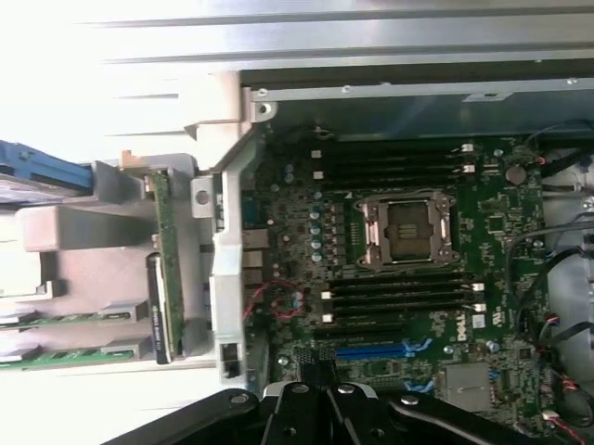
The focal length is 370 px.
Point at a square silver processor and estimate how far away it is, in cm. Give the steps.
Pixel: (467, 389)
Endpoints: (444, 389), (489, 386)
Size in the image = sqrt((489 - 444)**2 + (389 - 386)**2) = 45 px
Real size ~ 4.4 cm
Depth = focal length * real size / size in the image = 370 * 4.4 / 45 = 36.2 cm
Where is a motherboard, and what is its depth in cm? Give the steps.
Pixel: (376, 241)
Endpoints: (394, 141), (395, 388)
Size in the image = sqrt((395 - 394)**2 + (388 - 141)**2) = 247 px
Real size ~ 24.6 cm
Depth = focal length * real size / size in the image = 370 * 24.6 / 247 = 36.9 cm
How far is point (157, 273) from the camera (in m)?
0.296
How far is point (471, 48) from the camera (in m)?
0.389
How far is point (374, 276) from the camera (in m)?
0.361
